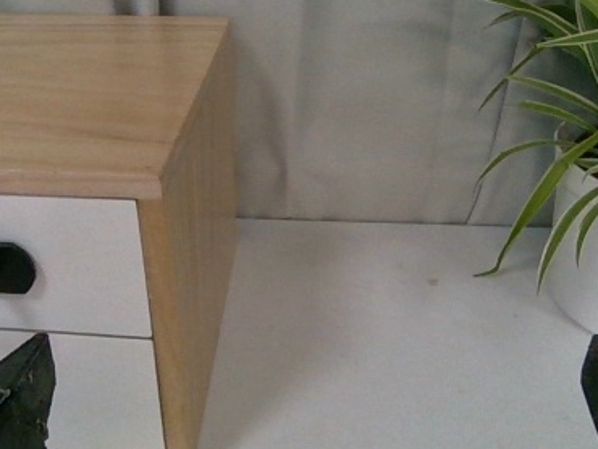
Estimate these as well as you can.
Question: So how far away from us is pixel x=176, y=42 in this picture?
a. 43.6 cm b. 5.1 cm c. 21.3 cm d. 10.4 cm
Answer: a

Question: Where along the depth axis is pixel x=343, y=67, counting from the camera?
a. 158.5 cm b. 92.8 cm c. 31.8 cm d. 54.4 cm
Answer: d

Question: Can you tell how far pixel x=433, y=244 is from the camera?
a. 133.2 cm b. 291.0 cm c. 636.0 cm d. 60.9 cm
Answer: d

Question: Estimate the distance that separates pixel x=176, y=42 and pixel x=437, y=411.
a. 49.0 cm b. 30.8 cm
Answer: b

